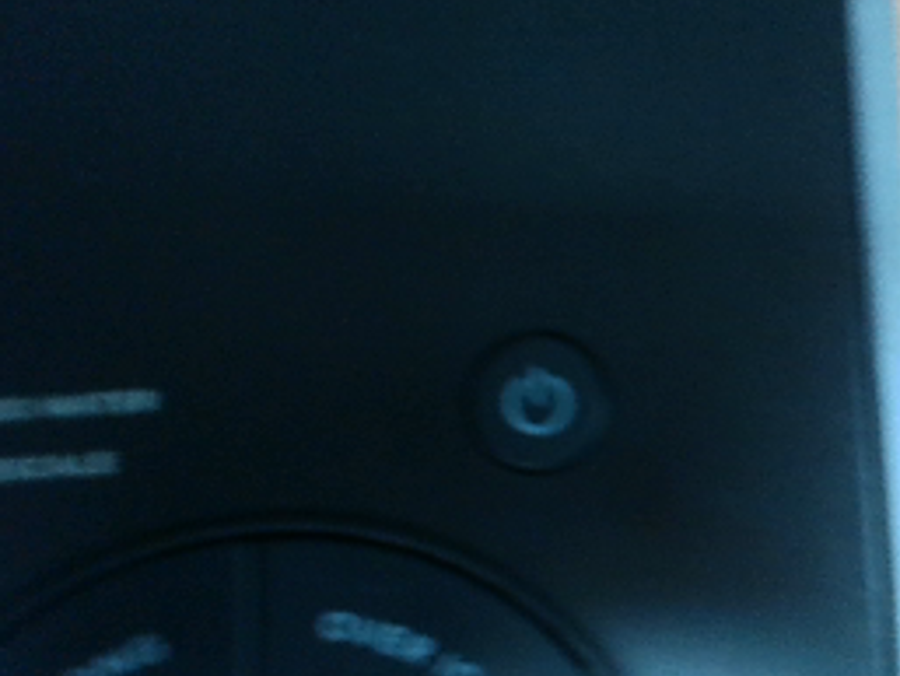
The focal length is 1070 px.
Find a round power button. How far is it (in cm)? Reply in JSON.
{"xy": [537, 408], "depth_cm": 9.2}
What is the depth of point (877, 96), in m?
0.101
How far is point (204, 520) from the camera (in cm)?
8.7
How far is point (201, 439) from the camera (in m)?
0.088
